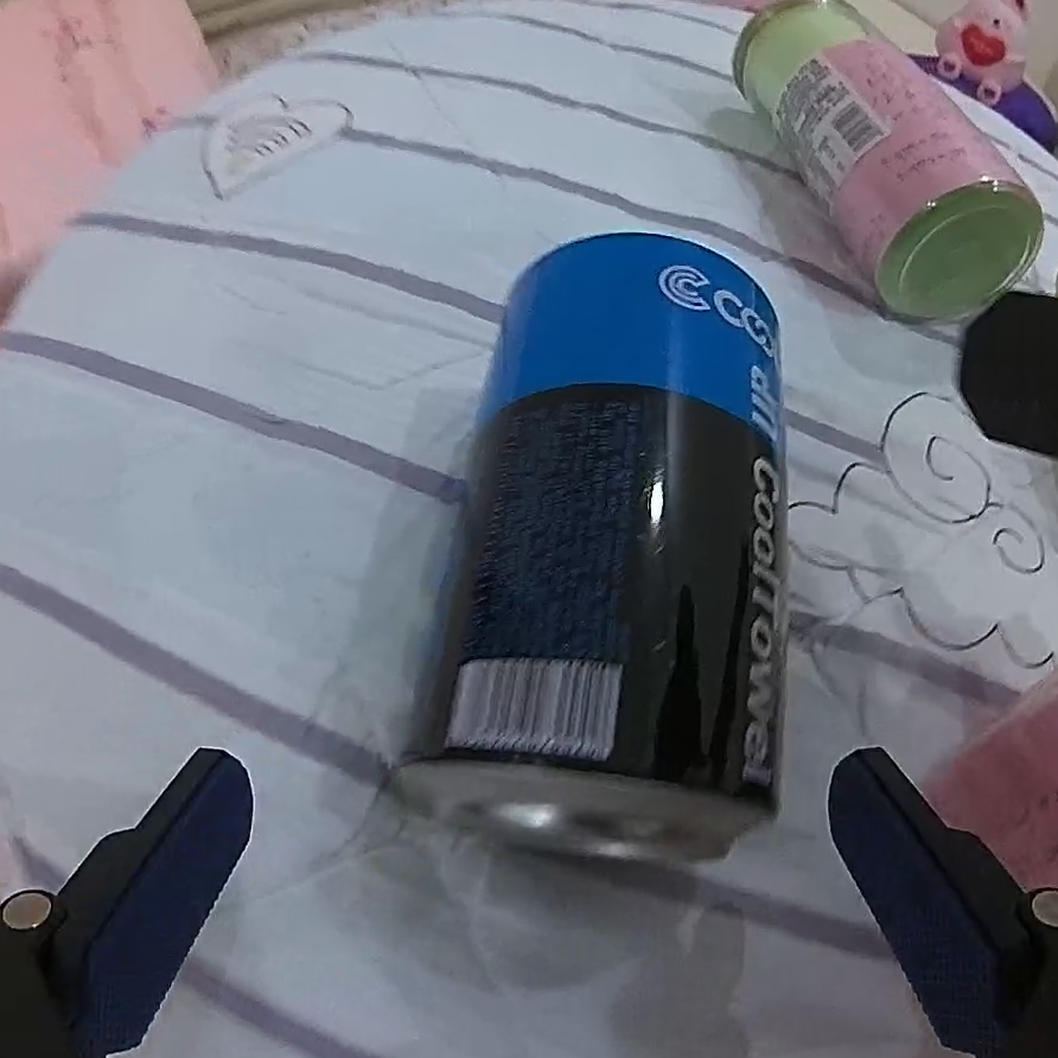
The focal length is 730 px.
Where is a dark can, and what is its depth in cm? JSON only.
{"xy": [600, 708], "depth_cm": 9.5}
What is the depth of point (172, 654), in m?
0.151
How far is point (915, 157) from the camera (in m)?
0.175
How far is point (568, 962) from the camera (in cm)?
12.7
